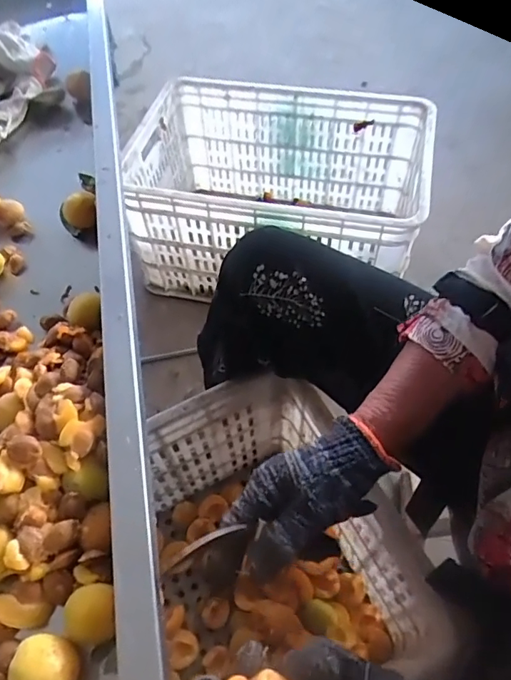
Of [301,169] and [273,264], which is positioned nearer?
[273,264]

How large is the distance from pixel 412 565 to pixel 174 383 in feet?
1.729

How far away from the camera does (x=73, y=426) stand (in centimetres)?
38.4

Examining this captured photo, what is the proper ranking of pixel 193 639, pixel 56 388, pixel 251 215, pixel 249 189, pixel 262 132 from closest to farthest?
pixel 56 388 → pixel 193 639 → pixel 251 215 → pixel 262 132 → pixel 249 189

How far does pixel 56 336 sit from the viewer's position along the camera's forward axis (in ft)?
1.527

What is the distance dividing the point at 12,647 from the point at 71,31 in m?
0.897

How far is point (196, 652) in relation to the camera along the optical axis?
65.3 centimetres

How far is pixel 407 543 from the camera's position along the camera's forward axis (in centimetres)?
49.9

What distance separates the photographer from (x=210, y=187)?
1156 millimetres

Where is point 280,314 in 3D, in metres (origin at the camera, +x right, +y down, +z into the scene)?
(0.023, -0.024, 0.460)

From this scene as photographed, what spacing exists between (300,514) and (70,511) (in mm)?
169

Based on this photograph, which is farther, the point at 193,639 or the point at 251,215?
the point at 251,215

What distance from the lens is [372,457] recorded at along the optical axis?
353mm

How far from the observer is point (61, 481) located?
376mm

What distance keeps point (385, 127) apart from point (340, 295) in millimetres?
643

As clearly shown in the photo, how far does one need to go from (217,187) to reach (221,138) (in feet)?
0.509

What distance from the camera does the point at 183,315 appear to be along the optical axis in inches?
39.50

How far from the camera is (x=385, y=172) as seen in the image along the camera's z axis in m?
1.009

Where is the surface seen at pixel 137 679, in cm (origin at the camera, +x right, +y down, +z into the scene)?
(-6.9, 19.7, 28.7)

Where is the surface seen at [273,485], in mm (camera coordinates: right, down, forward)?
(13, 104, 354)

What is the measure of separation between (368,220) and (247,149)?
0.405m

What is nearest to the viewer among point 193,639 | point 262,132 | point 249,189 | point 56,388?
point 56,388

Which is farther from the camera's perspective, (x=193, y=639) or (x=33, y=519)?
(x=193, y=639)
